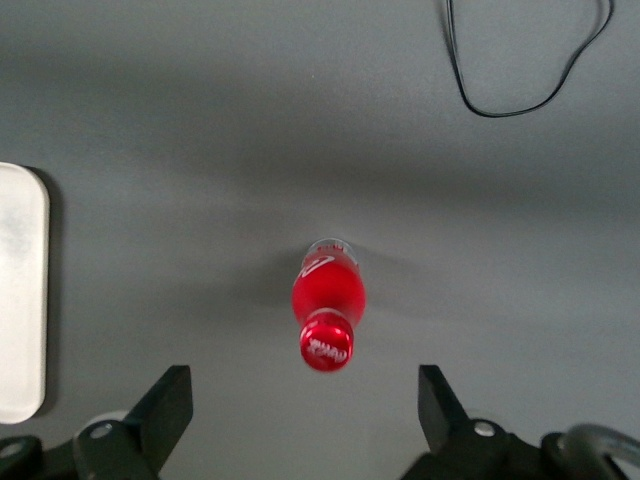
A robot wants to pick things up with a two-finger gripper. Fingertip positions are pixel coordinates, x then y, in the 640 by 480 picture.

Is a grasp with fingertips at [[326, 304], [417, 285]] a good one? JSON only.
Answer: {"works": false, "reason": "finger_hits_object"}

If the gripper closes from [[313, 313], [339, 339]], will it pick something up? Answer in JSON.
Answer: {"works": false, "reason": "too_narrow"}

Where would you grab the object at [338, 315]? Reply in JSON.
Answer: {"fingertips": [[282, 324], [370, 327]]}

